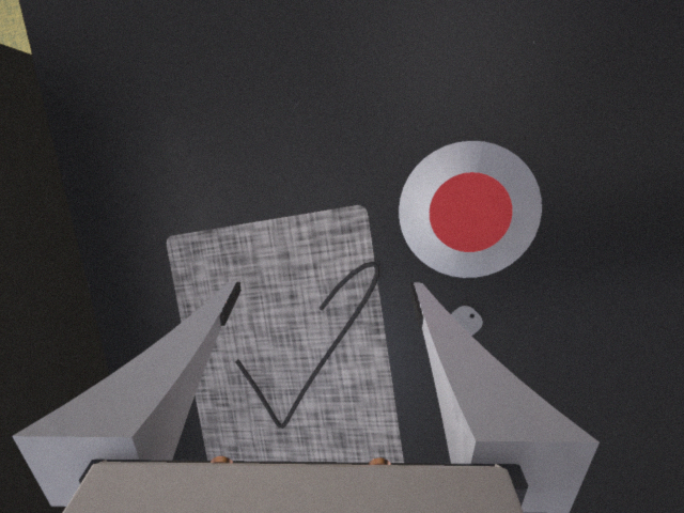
### Judging from the image, how far is the spot at pixel (408,72) from the spot at pixel (494,114) in millimeters? Number only.
75

### So how far away from us is the bottle at (470,208) in this picture in millimeters? Number only.
147

### How far does the camera sit from the key at (467,320) in millimeters? Number only.
319

### Figure out whether the spot at pixel (408,72) or the spot at pixel (112,50) is nearer the camera.
spot at pixel (408,72)

### What depth would a depth sensor at the camera report for the spot at pixel (494,114) in millimeters? Number only.
298

### How far does the camera sit from the spot at pixel (0,439) in millimeters? Number only.
562

### Calculate the distance from the key at (467,320) to the bottle at (470,208). Use millimeters. Number only.
194

### Give me the depth of the spot at pixel (408,361). Use millimeters. Number only.
342

